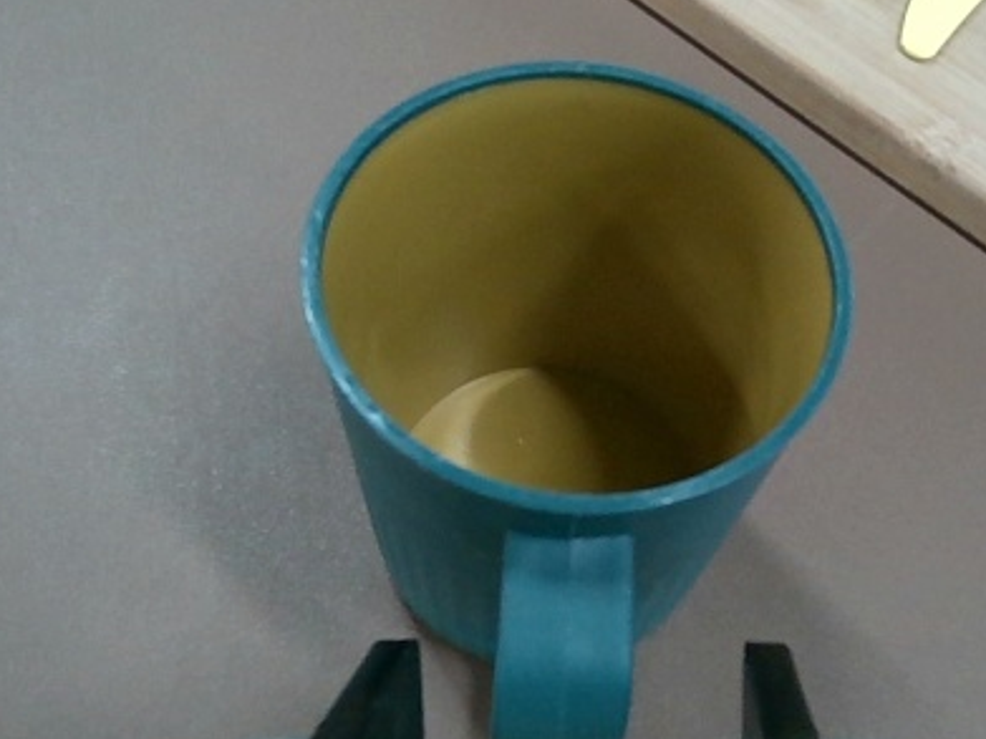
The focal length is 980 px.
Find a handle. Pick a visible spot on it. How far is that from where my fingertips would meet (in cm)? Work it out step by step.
Where the fingertips would meet: at (579, 728), depth: about 16.4 cm
Handle: at (563, 674), depth: about 12.7 cm
Forward = object depth - fingertip depth = 12.7 - 16.4 = -3.7 cm
Right of the fingertips: about 0.0 cm
Down from the fingertips: about -2.1 cm
Straight-line distance = sqrt(forward^2 + right^2 + down^2) = sqrt((-3.7)^2 + 0.0^2 + (-2.1)^2) = 4.3 cm
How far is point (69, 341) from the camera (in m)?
0.23
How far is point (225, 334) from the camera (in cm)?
24.1
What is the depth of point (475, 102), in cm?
16.4
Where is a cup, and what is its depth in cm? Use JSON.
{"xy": [578, 283], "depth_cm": 21.8}
